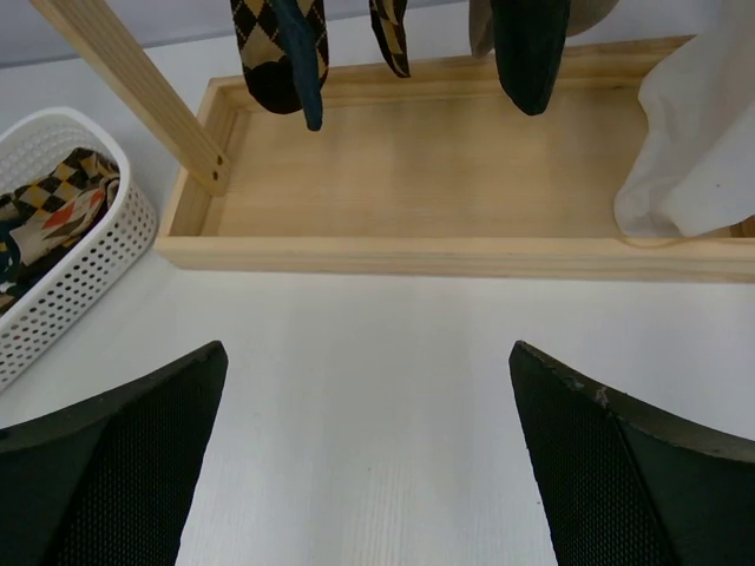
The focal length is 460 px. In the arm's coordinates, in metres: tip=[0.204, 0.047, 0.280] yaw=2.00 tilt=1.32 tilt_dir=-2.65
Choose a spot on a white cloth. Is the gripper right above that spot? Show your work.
White cloth: at (690, 183)
Where the gripper would land: (440, 446)
Gap right in the image ≈ 0.188 m
Gap up in the image ≈ 0.148 m
Image right, in the arm's axes = (cos(yaw), sin(yaw)) = (cos(2.00), sin(2.00)) = (-0.416, 0.909)
Image up, in the arm's axes = (-sin(yaw), cos(yaw)) = (-0.909, -0.416)
Move = gap right · image right + gap up · image up = 0.188 · (-0.416, 0.909) + 0.148 · (-0.909, -0.416) = (-0.213, 0.109) m
New position = tip + move = (0.204, 0.047) + (-0.213, 0.109) = (-0.009, 0.156) m
Distance to move = √((-0.213)² + 0.109²) = 0.239 m
Lined up (within 0.02 m)? 0.239 ≥ 0.02, so no
